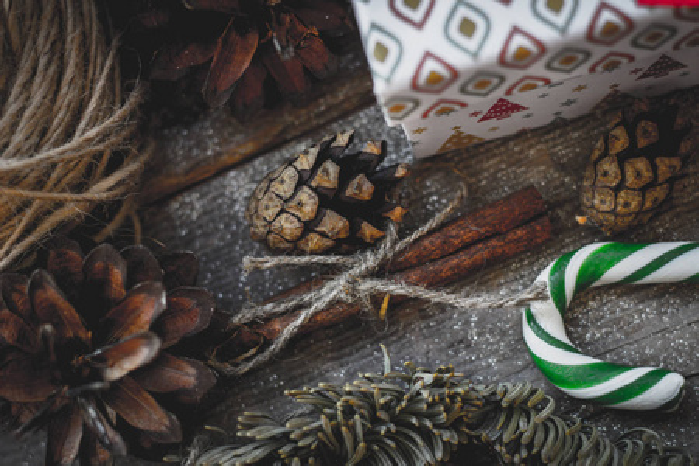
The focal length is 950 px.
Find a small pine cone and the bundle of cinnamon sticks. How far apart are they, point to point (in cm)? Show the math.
Small pine cone: pixel (326, 199), depth ≈ 21.6 cm
Bundle of cinnamon sticks: pixel (426, 261), depth ≈ 23.1 cm
Offset in the image plane ≈ 2.8 cm
Depth offset = 23.1 − 21.6 = 1.5 cm
Distance = √(offset in the image plane² + depth offset²) = √(2.8² + 1.5²) = 3.2 cm
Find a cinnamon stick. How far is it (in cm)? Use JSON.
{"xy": [417, 277], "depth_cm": 22.8}
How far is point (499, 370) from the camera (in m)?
0.231
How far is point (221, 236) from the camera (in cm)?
24.5
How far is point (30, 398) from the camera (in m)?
0.201
